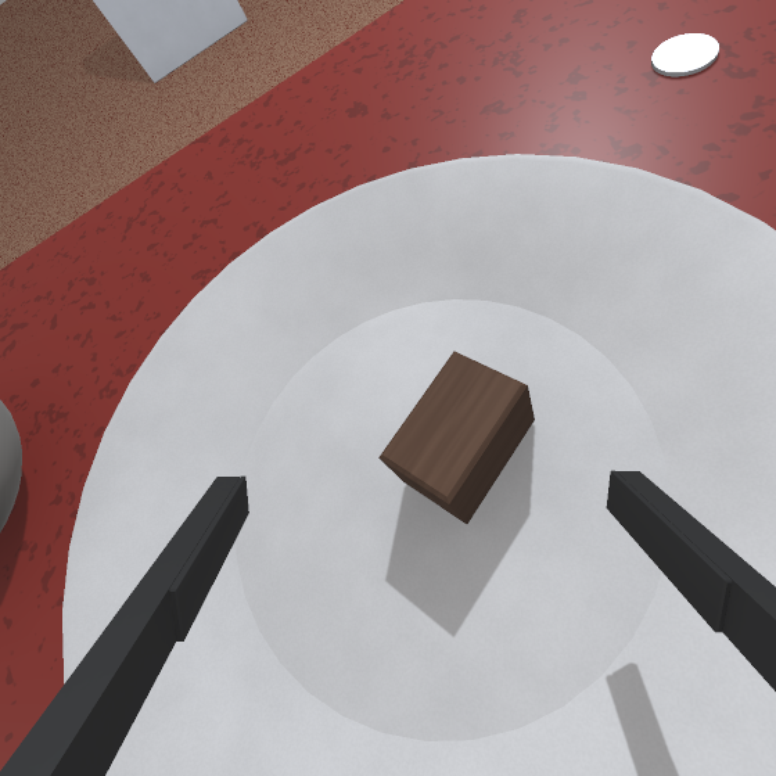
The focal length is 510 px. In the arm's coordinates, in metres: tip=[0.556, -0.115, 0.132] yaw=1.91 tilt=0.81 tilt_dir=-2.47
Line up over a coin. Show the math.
Coin: pixel (685, 54)
Where the gripper would land, going straight down: (467, 532)
Offset right in the image ≈ 0.113 m
Offset up in the image ≈ 0.195 m
Image right, in the arm's axes = (cos(yaw), sin(yaw)) = (cos(1.91), sin(1.91)) = (-0.333, 0.943)
Image up, in the arm's axes = (-sin(yaw), cos(yaw)) = (-0.943, -0.333)
Move = offset right × image right + offset up × image up = 0.113 × (-0.333, 0.943) + 0.195 × (-0.943, -0.333) = (-0.222, 0.042) m
Goal = tip + move = (0.556, -0.115) + (-0.222, 0.042) = (0.334, -0.073) m
Distance to move = √((-0.222)² + 0.042²) = 0.226 m
Lined up already (within 0.02 m)? 0.226 ≥ 0.02, so no
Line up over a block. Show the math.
Block: pixel (460, 435)
Where the gripper would land, going straight down: (467, 532)
Offset right in the image ≈ 0.005 m
Offset up in the image ≈ 0.021 m
Image right, in the arm's axes = (cos(yaw), sin(yaw)) = (cos(1.91), sin(1.91)) = (-0.333, 0.943)
Image up, in the arm's axes = (-sin(yaw), cos(yaw)) = (-0.943, -0.333)
Move = offset right × image right + offset up × image up = 0.005 × (-0.333, 0.943) + 0.021 × (-0.943, -0.333) = (-0.021, -0.002) m
Goal = tip + move = (0.556, -0.115) + (-0.021, -0.002) = (0.535, -0.117) m
Distance to move = √((-0.021)² + (-0.002)²) = 0.021 m
Lined up already (within 0.02 m)? 0.021 ≥ 0.02, so no
